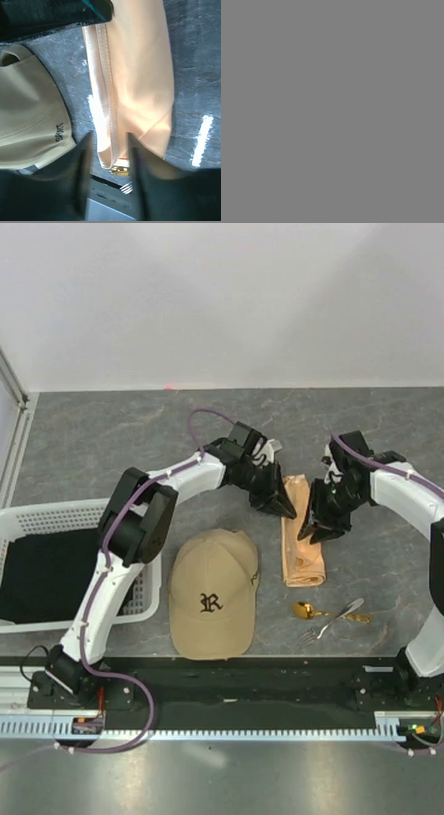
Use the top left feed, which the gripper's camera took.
Project the fingertip-to-gold spoon seen at (118,170) vector onto the approach axis: how long is it?
0.026 m along the approach axis.
how far to the tan cap seen at (12,115) from the fingertips
About 0.123 m straight-line.
Relative to the gripper, is the gold spoon seen at (118,170) on the left?
No
